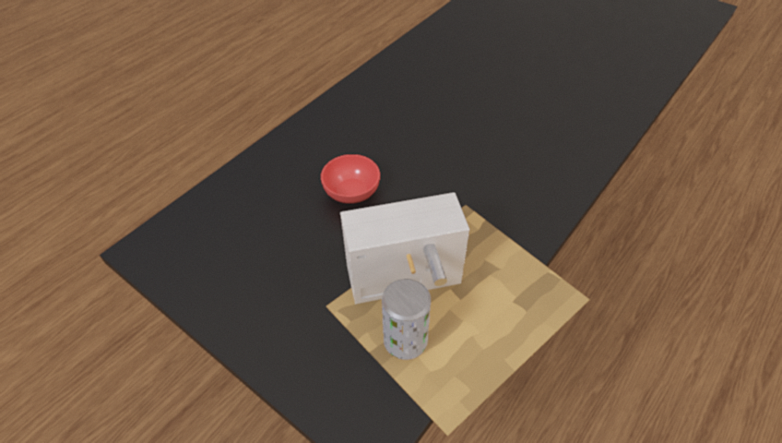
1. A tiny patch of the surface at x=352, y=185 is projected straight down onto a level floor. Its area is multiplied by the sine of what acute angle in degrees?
90
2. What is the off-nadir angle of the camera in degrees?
40
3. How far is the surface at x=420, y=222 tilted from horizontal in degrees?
0
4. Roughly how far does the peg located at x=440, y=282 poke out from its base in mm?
62
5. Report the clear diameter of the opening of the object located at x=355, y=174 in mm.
102
